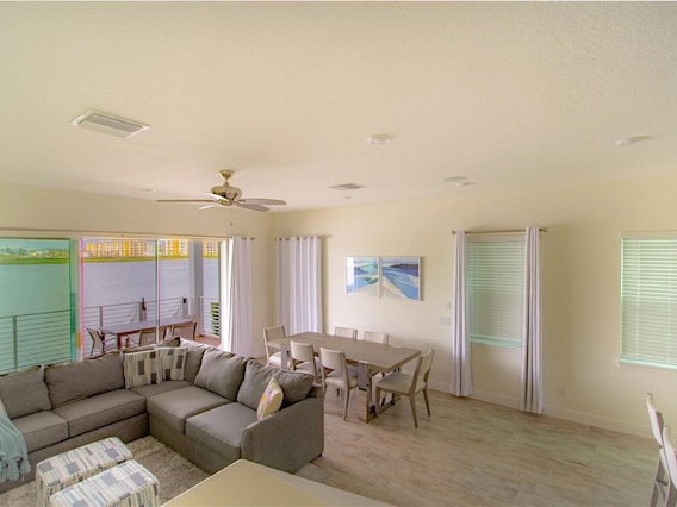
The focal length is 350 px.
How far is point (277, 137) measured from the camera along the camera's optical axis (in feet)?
7.78

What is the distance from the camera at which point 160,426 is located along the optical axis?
3.56m

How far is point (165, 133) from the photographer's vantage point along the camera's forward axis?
2319mm

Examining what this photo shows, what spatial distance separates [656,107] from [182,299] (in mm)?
6957

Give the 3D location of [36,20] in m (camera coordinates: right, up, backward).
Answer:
(-1.01, 0.78, -1.19)

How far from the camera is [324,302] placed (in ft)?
20.4

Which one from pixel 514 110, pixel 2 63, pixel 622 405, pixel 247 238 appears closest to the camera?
pixel 2 63

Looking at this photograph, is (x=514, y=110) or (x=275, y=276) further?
(x=275, y=276)

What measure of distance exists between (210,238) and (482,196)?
428cm

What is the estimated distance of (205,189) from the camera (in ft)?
14.1

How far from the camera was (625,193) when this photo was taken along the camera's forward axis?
3.70 m

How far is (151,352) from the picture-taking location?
165 inches

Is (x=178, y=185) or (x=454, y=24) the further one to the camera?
(x=178, y=185)

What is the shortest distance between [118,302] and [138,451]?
9.29 feet

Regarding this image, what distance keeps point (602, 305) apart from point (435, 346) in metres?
2.05

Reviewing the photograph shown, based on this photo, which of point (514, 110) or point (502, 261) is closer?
point (514, 110)

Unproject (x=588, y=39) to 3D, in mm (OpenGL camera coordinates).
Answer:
(925, 792, -1284)

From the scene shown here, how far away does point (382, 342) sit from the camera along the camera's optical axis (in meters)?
4.91

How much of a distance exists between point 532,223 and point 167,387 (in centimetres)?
470

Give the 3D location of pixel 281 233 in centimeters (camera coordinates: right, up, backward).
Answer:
(-109, 38, -679)

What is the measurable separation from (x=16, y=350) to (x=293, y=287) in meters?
3.77

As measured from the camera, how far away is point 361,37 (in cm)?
128

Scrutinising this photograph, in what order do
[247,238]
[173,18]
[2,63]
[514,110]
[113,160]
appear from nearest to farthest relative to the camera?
[173,18] < [2,63] < [514,110] < [113,160] < [247,238]
